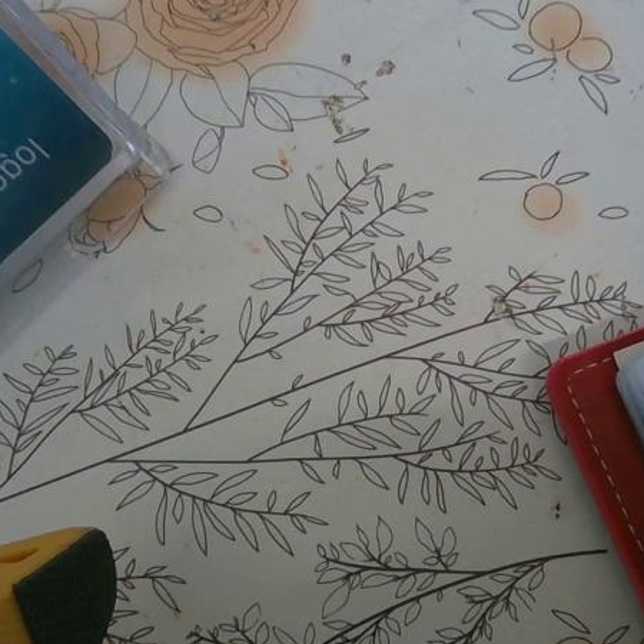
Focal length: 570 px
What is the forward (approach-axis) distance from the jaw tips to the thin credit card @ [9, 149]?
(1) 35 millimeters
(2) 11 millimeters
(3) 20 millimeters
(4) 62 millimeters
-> 1
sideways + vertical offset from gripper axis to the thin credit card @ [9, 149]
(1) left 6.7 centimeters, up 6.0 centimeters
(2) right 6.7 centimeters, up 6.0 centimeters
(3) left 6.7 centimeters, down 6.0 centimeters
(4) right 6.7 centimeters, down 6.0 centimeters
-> 1
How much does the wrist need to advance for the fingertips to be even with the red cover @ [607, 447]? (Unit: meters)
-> 0.014 meters
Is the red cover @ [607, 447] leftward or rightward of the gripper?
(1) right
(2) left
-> 1
